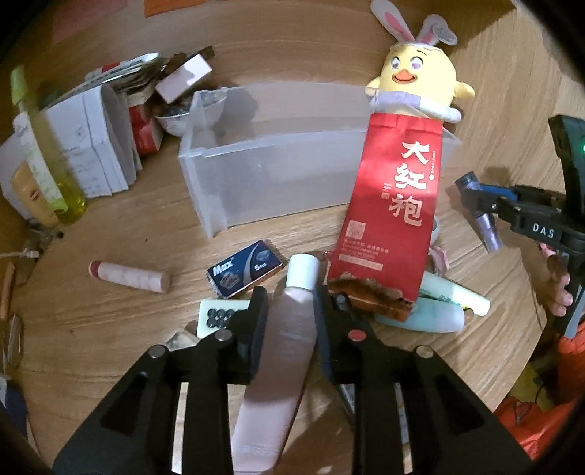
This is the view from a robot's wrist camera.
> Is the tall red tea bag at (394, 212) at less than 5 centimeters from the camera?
No.
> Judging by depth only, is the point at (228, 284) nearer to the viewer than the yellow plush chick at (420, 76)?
Yes.
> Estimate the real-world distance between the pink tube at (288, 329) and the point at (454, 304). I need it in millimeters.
122 millimeters.
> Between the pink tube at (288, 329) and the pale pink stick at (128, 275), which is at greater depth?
The pale pink stick.
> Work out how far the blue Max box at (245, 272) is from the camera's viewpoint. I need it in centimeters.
14.9 centimeters.
